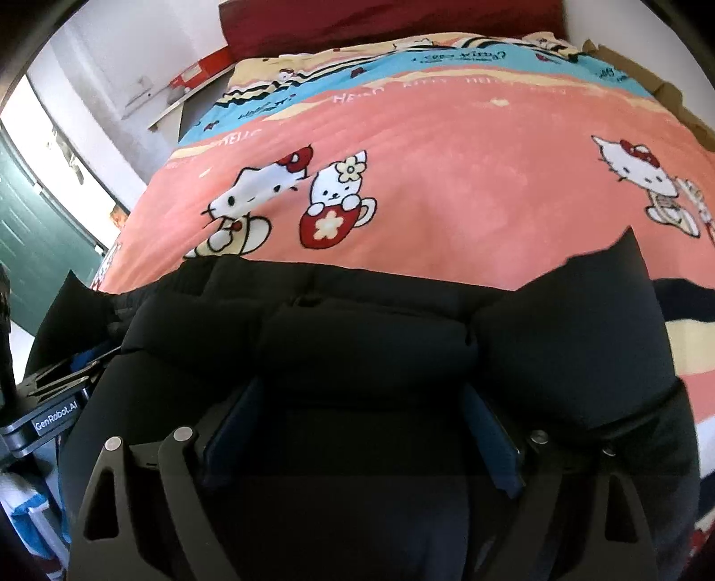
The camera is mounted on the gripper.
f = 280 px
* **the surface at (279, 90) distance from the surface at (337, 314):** 0.879 m
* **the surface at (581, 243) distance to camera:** 0.174 m
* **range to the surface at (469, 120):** 0.294 m
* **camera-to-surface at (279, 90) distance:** 0.630 m
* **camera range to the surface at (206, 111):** 0.824 m
